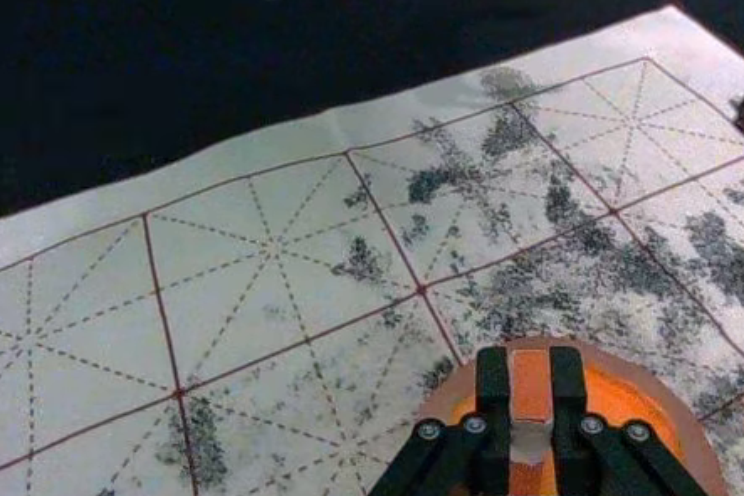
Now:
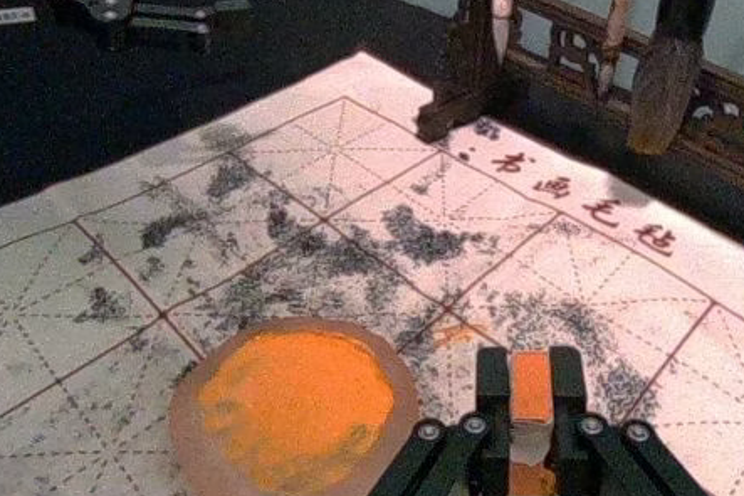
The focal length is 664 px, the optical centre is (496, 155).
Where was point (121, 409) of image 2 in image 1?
[365, 397]
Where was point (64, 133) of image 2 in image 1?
[348, 53]
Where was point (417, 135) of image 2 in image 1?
[734, 122]
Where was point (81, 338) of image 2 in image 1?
[335, 295]
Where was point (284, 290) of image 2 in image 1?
[559, 293]
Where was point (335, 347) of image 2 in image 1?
[623, 401]
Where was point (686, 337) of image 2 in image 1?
out of view
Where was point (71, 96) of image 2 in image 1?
[360, 13]
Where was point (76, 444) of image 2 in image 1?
[315, 426]
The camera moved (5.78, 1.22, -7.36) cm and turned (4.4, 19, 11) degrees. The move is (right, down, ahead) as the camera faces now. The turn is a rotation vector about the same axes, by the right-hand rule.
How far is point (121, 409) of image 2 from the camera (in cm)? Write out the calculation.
In image 1: (365, 397)
Lens distortion: small
Without the rotation = (365, 397) rotated by (-4.4, -19, -11) degrees = (168, 538)
Parallax in y = 538 − 409 = 129 px
Pixels from centre = 538 − 155 = 383 px
Depth = (focal length × move down − pixels from centre × move ahead) ÷ parallax = (664 × 1.22 − 383 × (-7.36)) ÷ 129 = (810.08 − (-2818.88)) ÷ 129 = 3628.96 ÷ 129 = 28.1 cm
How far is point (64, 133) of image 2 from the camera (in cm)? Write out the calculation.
In image 1: (348, 53)
Lens distortion: small
Without the rotation = (348, 53) rotated by (-4.4, -19, -11) degrees = (76, 151)
Parallax in y = 151 − 133 = 18 px
Pixels from centre = 151 − 155 = -4 px
Depth = (focal length × move down − pixels from centre × move ahead) ÷ parallax = (664 × 1.22 − (-4) × (-7.36)) ÷ 18 = (810.08 − 29.44) ÷ 18 = 780.64 ÷ 18 = 43.4 cm
